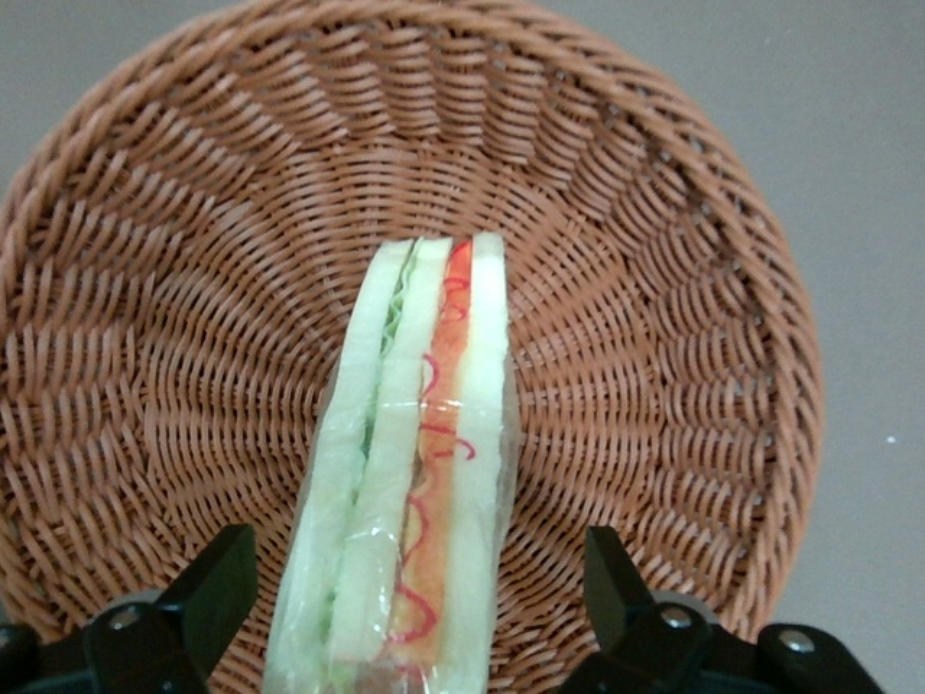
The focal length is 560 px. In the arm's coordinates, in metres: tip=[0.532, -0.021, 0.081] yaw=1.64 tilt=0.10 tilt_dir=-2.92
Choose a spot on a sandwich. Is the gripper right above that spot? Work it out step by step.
Sandwich: pixel (419, 463)
Spot straight below the gripper: (424, 534)
Gap right in the picture ≈ 0.001 m
Gap up in the picture ≈ 0.026 m
Picture right, in the arm's axes = (cos(yaw), sin(yaw)) = (cos(1.64), sin(1.64)) = (-0.069, 0.998)
Picture up, in the arm's axes = (-sin(yaw), cos(yaw)) = (-0.998, -0.069)
Move = gap right × picture right + gap up × picture up = 0.001 × (-0.069, 0.998) + 0.026 × (-0.998, -0.069) = (-0.026, -0.001) m
New position = tip + move = (0.532, -0.021) + (-0.026, -0.001) = (0.506, -0.022) m
Length of the move = √((-0.026)² + (-0.001)²) = 0.026 m
Lined up (within 0.02 m)? 0.026 ≥ 0.02, so no
